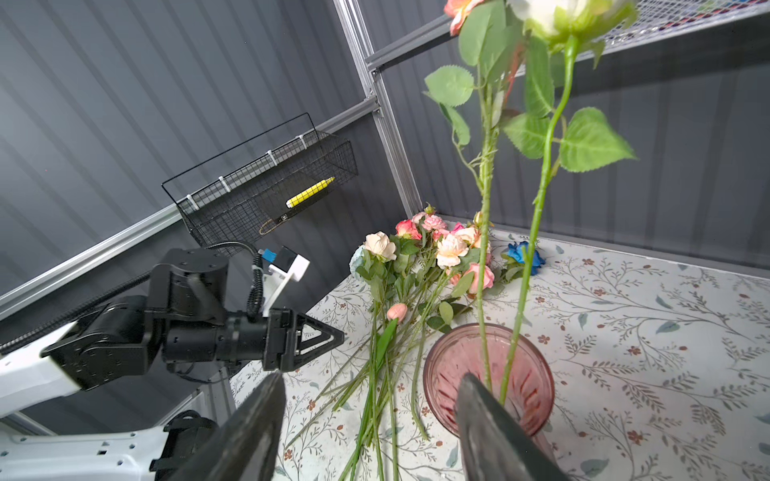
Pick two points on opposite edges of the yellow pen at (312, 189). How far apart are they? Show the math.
True size ≈ 12.2 cm
Edges: (287, 205), (334, 177)
Size in pixels = √((334 − 287)² + (205 − 177)²) = 55 px
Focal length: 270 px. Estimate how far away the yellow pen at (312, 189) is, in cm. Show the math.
Depth = focal length × true size / size in pixels = 270 × 12.2 / 55 = 59.9 cm
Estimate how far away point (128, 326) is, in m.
0.285
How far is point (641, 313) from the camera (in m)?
0.412
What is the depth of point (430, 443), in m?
0.388
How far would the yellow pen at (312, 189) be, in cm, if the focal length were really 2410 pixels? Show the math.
Depth = focal length × true size / size in pixels = 2410 × 12.2 / 55 = 534.6 cm
